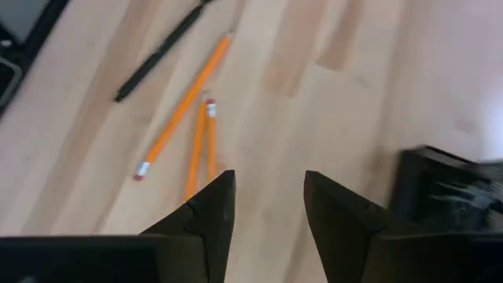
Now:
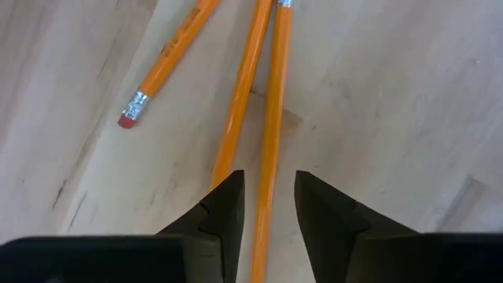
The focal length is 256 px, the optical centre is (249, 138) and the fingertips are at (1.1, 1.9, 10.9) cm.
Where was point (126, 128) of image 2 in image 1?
[138, 181]
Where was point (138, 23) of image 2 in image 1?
[143, 128]
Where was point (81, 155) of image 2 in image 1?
[112, 199]
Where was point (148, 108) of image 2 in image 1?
[149, 170]
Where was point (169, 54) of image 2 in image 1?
[158, 143]
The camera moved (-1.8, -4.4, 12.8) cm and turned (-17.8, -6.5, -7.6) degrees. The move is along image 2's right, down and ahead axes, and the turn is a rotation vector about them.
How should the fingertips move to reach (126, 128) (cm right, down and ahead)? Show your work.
Same point in image 1: (138, 181)
Lens distortion: small
Without the rotation = (138, 181) rotated by (17.8, 6.5, 7.6) degrees = (171, 88)
Shift in x = 171 - 126 = 45 px
Pixels from centre = 171 - 249 = -78 px
Depth = (focal length * move right - pixels from centre * move ahead) / shift = (256 * (-1.8) - (-78) * 12.8) / 45 = (-460.8 - (-998.4)) / 45 = 537.6 / 45 = 11.9 cm
Right of the camera = (x - centre x) * depth / focal length = (126 - 249) * 11.9 / 256 = -5.7 cm
Down from the camera = (y - centre y) * depth / focal length = (128 - 138) * 11.9 / 256 = -0.5 cm
From the fingertips = (right, down, depth) - fingertips = (-5.7, -0.5, 11.9) - (1.1, 1.9, 10.9) = (-6.8, -2.4, 1.0) cm
Is that point where the fingertips would close? no
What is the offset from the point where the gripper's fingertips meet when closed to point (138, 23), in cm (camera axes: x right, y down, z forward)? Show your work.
Same point in image 1: (143, 128)
Lens distortion: small
Without the rotation = (143, 128) rotated by (17.8, 6.5, 7.6) degrees = (177, 34)
Shift in x = 177 - 138 = 39 px
Pixels from centre = 177 - 249 = -72 px
Depth = (focal length * move right - pixels from centre * move ahead) / shift = (256 * (-1.8) - (-72) * 12.8) / 39 = (-460.8 - (-921.6)) / 39 = 460.8 / 39 = 11.8 cm
Right of the camera = (x - centre x) * depth / focal length = (138 - 249) * 11.8 / 256 = -5.1 cm
Down from the camera = (y - centre y) * depth / focal length = (23 - 138) * 11.8 / 256 = -5.3 cm
From the fingertips = (right, down, depth) - fingertips = (-5.1, -5.3, 11.8) - (1.1, 1.9, 10.9) = (-6.2, -7.2, 0.9) cm
Is that point where the fingertips would close? no
